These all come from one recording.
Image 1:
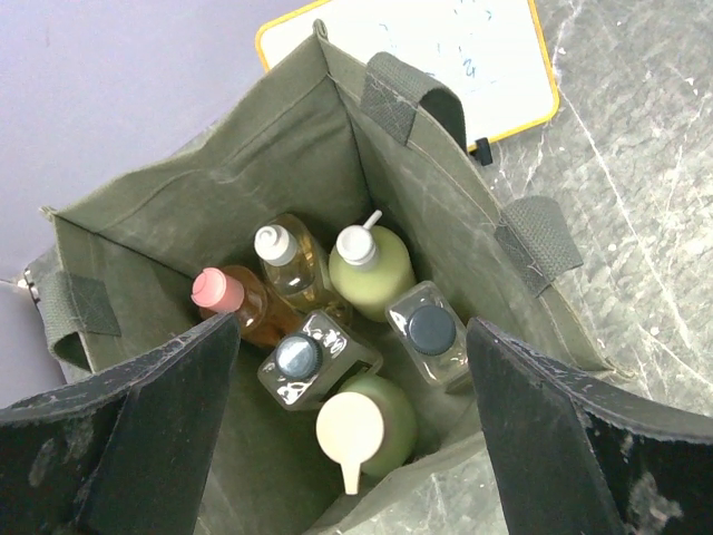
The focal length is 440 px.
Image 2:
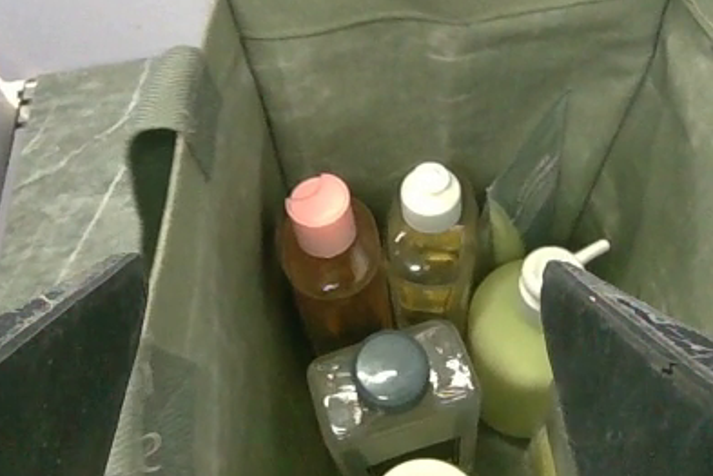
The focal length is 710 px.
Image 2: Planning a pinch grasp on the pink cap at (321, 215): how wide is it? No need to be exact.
around 3 cm
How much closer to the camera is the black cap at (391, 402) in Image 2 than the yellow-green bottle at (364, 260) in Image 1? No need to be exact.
6 cm
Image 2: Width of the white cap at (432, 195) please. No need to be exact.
around 3 cm
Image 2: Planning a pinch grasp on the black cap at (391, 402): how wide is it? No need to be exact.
around 3 cm
